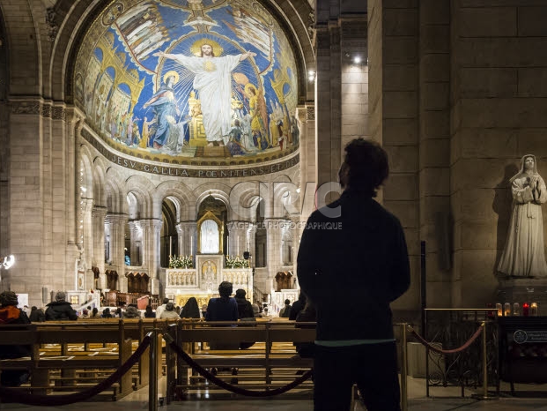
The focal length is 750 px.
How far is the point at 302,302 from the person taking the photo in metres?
9.98

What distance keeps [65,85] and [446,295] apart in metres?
26.2

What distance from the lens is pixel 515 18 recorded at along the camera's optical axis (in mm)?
10828

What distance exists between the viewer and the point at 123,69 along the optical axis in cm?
4054

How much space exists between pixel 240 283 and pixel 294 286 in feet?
9.87

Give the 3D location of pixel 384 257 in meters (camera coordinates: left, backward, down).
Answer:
(-0.51, -3.44, 0.24)

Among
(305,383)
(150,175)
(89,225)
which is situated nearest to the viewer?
(305,383)

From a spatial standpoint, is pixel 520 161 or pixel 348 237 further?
pixel 520 161

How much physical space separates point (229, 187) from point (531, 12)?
37.1 metres

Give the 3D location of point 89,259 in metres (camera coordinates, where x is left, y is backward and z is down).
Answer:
(9.34, -38.00, 2.75)

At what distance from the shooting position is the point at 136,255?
48.6 m

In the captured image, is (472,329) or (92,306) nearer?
(472,329)

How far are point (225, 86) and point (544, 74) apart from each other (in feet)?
115

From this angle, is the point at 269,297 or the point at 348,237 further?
the point at 269,297

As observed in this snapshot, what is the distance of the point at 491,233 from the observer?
10.7m

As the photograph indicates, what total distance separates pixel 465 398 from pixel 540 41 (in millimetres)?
5385

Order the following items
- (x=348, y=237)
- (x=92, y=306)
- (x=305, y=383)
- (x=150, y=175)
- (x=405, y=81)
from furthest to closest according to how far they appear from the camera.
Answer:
(x=150, y=175), (x=92, y=306), (x=405, y=81), (x=305, y=383), (x=348, y=237)

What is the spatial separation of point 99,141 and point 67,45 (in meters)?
7.38

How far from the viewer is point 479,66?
35.4 feet

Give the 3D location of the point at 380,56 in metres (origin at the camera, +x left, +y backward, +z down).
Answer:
(-1.74, -12.12, -2.42)

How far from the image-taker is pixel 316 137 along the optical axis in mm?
24184

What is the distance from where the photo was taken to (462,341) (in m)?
9.61

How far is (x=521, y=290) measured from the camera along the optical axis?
9909 mm
